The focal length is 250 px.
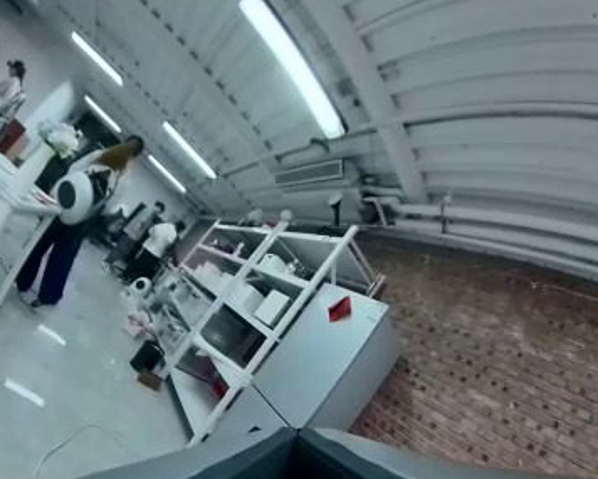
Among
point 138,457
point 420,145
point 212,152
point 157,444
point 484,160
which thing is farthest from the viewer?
point 212,152

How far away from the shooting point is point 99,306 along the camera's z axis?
241.4 centimetres

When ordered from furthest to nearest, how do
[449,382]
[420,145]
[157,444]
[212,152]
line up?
1. [212,152]
2. [420,145]
3. [449,382]
4. [157,444]

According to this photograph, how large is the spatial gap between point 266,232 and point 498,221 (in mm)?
2146

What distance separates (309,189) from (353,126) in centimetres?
98.9

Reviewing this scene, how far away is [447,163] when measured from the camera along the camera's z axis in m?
2.05

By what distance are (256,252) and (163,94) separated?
3292 mm

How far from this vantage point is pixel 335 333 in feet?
4.52

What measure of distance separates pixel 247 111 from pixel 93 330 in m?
3.03

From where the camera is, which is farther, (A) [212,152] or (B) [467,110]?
(A) [212,152]

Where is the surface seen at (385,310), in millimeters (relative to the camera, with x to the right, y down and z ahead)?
(486, 378, 1331)

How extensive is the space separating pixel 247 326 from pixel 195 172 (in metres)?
3.63

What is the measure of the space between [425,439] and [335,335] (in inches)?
35.06

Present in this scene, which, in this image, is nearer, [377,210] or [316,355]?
[316,355]

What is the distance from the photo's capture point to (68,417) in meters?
0.80

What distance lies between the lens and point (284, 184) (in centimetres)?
334.4

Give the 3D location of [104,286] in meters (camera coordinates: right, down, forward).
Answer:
(-2.892, 0.561, 3.185)

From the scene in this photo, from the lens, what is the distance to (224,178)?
495.1 centimetres

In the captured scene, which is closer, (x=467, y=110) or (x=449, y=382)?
(x=449, y=382)

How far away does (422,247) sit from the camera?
233.9 cm

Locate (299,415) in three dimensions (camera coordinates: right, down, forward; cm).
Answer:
(0.8, 90.4, 109.8)

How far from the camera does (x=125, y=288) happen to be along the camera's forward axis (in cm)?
390.4

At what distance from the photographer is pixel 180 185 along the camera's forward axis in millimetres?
4863
